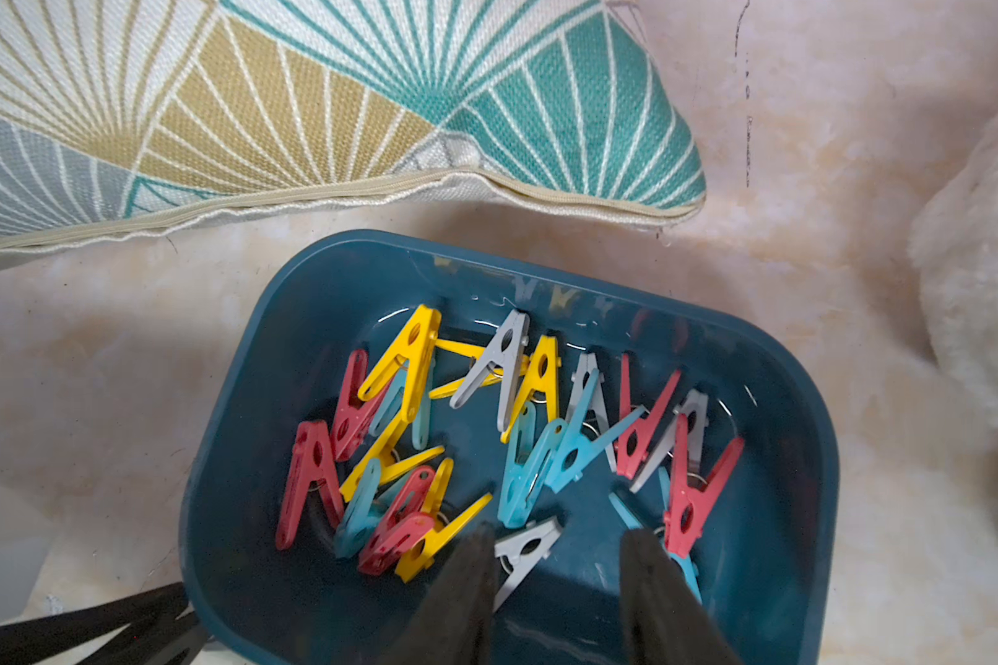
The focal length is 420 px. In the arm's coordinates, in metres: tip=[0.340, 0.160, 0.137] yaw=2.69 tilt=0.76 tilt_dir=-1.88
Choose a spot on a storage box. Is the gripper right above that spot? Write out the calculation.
Storage box: at (224, 451)
Spot straight below the gripper: (586, 506)
Offset right in the image ≈ -0.157 m
Offset up in the image ≈ 0.024 m
Image right, in the arm's axes = (cos(yaw), sin(yaw)) = (cos(2.69), sin(2.69)) = (-0.900, 0.436)
Image up, in the arm's axes = (-sin(yaw), cos(yaw)) = (-0.436, -0.900)
Move = offset right × image right + offset up × image up = -0.157 × (-0.900, 0.436) + 0.024 × (-0.436, -0.900) = (0.131, -0.090) m
Goal = tip + move = (0.340, 0.160) + (0.131, -0.090) = (0.471, 0.070) m
Length of the move = √(0.131² + (-0.090)²) = 0.159 m
Lined up (within 0.02 m)? 0.159 ≥ 0.02, so no
